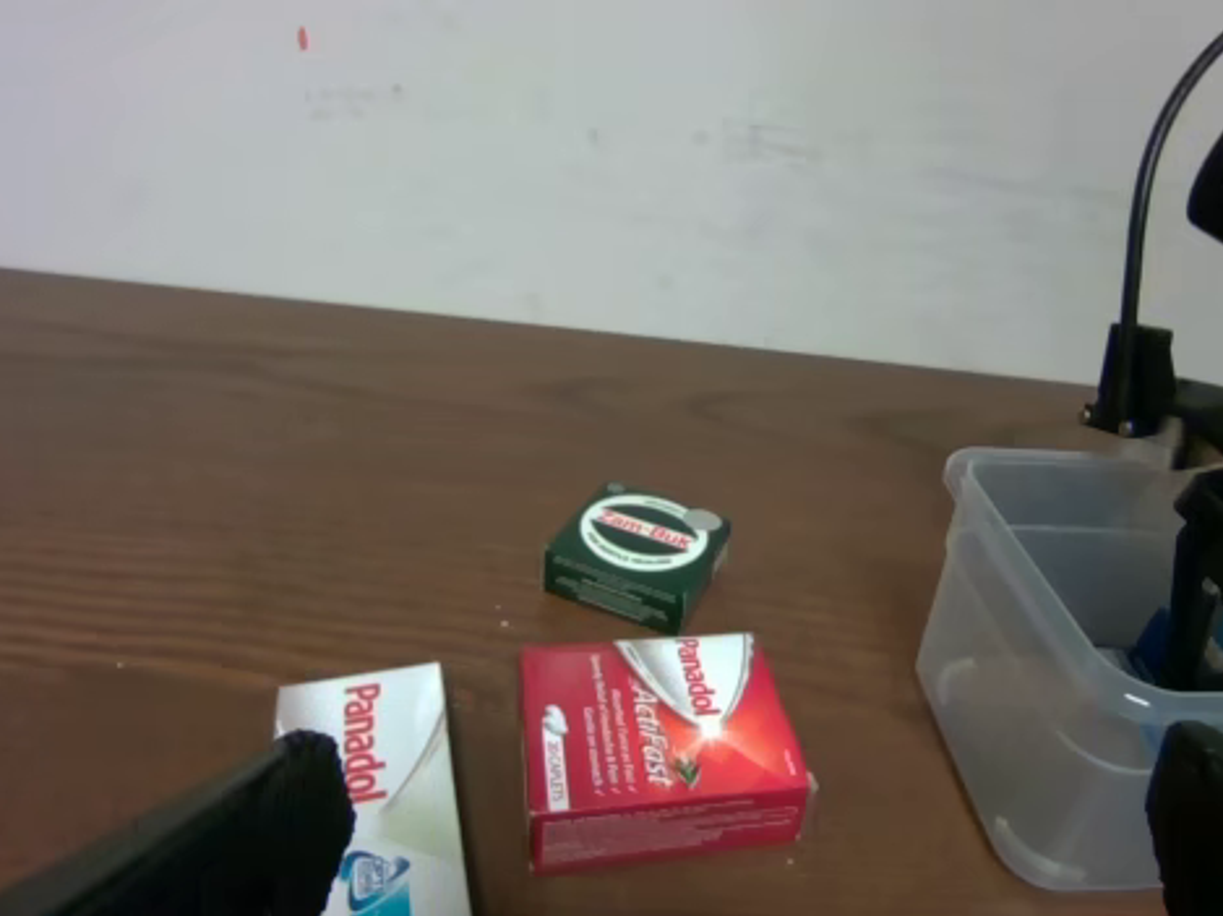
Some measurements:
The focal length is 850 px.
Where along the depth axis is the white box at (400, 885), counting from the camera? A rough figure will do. 22 cm.
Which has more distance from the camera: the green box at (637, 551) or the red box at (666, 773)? The green box.
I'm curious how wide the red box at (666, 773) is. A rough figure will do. 9 cm.
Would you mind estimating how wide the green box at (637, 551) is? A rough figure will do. 7 cm.
